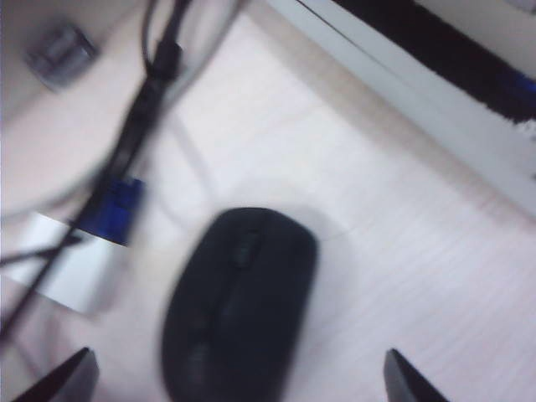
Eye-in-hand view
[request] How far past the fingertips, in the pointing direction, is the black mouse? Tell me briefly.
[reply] 1.8 inches along the approach axis.
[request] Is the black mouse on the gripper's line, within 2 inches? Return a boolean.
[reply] true
